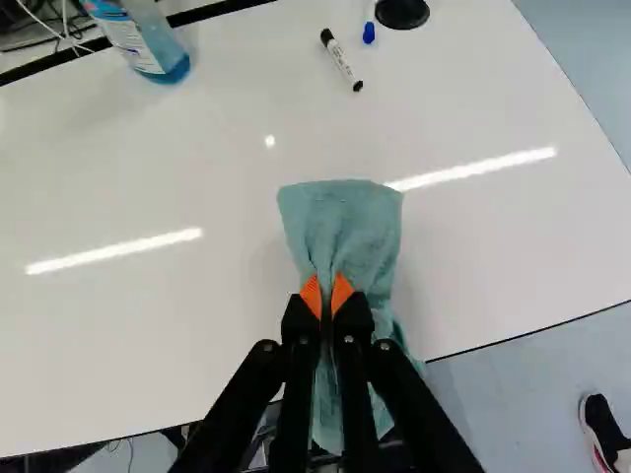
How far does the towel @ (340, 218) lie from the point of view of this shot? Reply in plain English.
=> The towel @ (340, 218) has a depth from the camera of 15.9 centimeters.
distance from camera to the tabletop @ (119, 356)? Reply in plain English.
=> From the lens, the tabletop @ (119, 356) is about 26.4 centimeters away.
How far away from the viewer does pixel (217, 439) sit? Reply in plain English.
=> From the lens, pixel (217, 439) is about 8.2 centimeters away.
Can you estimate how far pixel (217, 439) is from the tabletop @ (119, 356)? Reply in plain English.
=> The vector from the tabletop @ (119, 356) to pixel (217, 439) has a length of 27.4 centimeters.
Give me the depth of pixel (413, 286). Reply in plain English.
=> The photo places pixel (413, 286) at a depth of 26.7 centimeters.
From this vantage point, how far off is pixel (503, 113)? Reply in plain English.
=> Relative to the camera, pixel (503, 113) sits at a depth of 31.9 centimeters.
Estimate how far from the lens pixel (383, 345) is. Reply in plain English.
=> The camera is separated from pixel (383, 345) by 12.5 centimeters.
